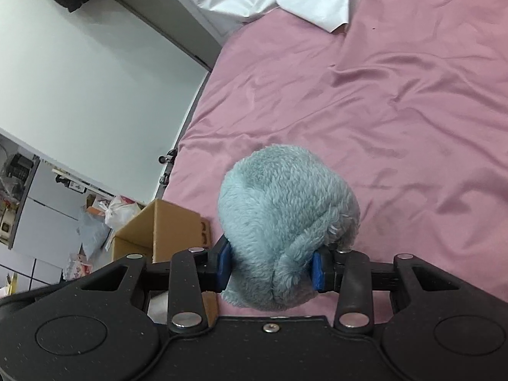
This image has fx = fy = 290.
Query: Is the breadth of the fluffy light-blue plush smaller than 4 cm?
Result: no
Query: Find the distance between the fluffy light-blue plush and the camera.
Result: approx. 11.1 cm
